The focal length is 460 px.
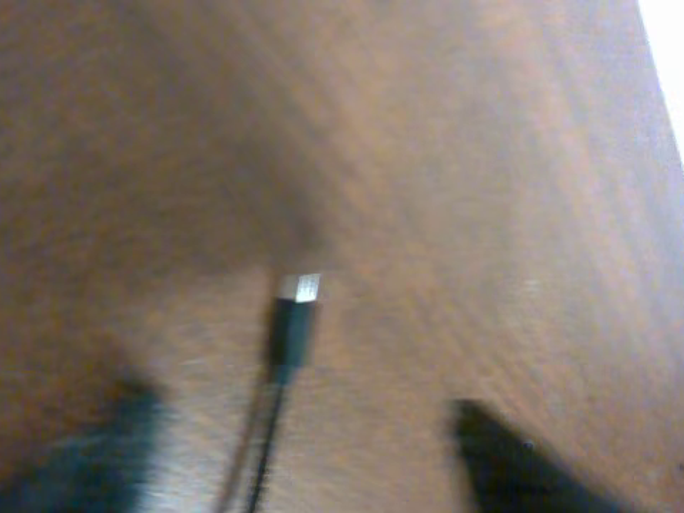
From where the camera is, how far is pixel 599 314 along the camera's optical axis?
0.833 ft

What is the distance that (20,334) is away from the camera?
0.262 feet

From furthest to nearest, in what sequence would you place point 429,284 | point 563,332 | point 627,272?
point 627,272, point 563,332, point 429,284

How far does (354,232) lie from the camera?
0.437 feet

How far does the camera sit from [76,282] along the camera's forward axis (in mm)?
86

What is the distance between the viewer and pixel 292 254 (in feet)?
0.392

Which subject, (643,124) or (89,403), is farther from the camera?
(643,124)

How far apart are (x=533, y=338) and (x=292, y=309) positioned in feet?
0.433

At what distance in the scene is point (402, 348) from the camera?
0.149 metres

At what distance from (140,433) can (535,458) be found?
0.063 meters

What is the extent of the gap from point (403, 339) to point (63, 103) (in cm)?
11.3

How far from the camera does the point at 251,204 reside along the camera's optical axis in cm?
11.1

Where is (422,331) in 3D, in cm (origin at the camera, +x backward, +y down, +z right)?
(-15.6, 2.5, 2.6)

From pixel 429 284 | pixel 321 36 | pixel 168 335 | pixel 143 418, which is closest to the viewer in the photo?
pixel 143 418

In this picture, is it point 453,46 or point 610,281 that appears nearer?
point 453,46

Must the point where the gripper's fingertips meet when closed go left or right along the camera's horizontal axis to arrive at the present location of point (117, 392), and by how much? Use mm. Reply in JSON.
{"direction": "left", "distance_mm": 39}

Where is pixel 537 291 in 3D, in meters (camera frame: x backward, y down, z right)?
(-0.207, 0.015, 0.085)

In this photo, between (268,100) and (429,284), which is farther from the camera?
(429,284)

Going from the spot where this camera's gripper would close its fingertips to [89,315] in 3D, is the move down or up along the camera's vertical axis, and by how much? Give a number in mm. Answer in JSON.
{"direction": "up", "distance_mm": 22}

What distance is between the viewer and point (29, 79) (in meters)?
0.079

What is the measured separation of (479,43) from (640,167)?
6.91 inches

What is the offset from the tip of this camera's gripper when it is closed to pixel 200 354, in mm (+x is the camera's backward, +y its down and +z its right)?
(-8, -12, -26)

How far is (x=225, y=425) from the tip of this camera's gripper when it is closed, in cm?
2.6

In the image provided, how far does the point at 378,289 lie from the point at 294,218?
1.47 inches

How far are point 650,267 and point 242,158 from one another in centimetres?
29.9

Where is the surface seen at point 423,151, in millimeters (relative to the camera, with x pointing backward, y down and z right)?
(-152, -34, 26)

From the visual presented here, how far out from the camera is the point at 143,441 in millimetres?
77
